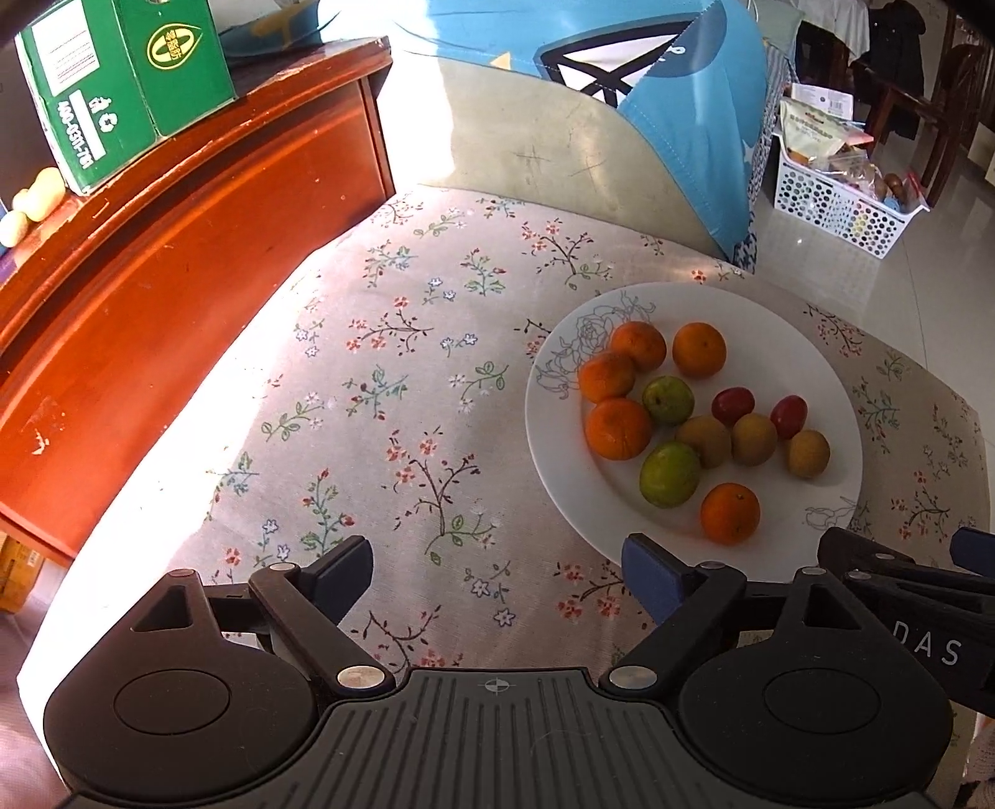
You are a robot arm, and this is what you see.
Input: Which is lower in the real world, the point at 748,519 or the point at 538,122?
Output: The point at 748,519
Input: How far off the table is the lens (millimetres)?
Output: 223 mm
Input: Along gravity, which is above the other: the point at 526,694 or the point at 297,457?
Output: The point at 526,694
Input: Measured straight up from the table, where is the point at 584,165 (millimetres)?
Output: 52 mm
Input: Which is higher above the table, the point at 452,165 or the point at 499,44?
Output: The point at 499,44
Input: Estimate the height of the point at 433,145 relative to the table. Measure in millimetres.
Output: 46 mm
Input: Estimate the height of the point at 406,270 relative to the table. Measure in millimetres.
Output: 0 mm
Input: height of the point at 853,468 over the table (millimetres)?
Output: 15 mm
